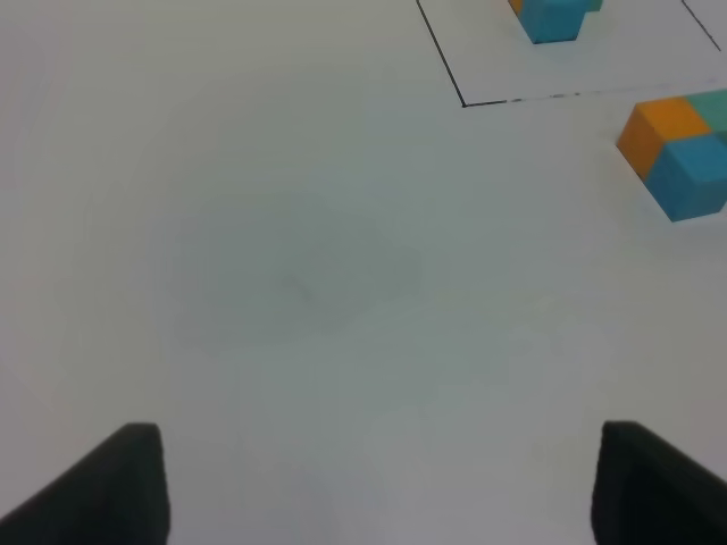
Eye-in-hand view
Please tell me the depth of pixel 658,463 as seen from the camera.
10.5 centimetres
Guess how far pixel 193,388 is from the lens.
37.7 centimetres
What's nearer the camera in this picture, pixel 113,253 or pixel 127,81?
pixel 113,253
